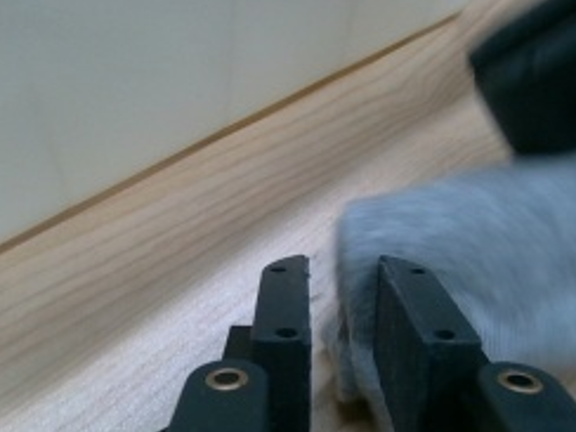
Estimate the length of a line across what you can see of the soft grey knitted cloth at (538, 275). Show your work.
Physical size ~ 4.6 cm
Endpoints: (509, 167), (562, 362)
Size in pixels = sqrt((562 - 509)**2 + (362 - 167)**2) = 202 px
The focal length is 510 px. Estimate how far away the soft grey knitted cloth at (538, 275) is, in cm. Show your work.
Distance = focal length * physical size / size in pixels = 510 * 4.6 / 202 = 11.6 cm
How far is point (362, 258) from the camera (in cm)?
9.9
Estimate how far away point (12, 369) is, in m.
0.115
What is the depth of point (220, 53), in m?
0.143
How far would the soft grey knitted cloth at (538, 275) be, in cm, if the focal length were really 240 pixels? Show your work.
Distance = focal length * physical size / size in pixels = 240 * 4.6 / 202 = 5.5 cm
